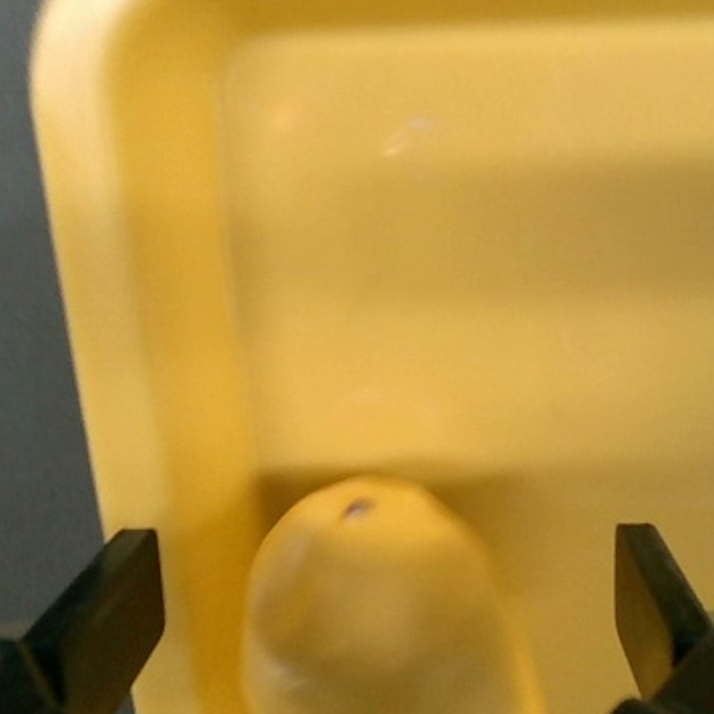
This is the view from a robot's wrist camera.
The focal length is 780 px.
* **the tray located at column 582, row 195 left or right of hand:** Right
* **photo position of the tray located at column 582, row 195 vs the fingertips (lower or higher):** Higher
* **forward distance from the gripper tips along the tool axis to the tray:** 0.9 centimeters
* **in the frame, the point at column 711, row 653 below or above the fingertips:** Below
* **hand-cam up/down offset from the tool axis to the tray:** Up 8.1 centimeters
